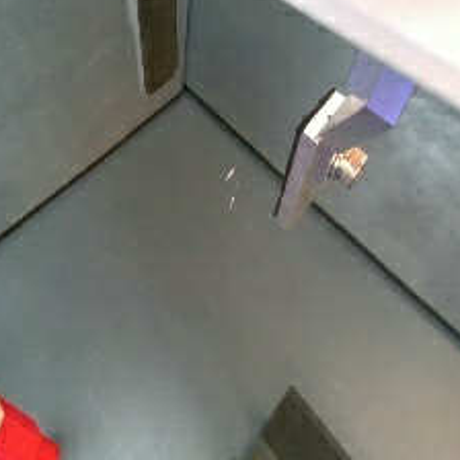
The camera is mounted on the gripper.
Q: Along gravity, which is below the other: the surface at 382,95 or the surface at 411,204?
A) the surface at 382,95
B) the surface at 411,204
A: B
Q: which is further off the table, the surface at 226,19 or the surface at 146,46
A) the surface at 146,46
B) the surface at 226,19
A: A
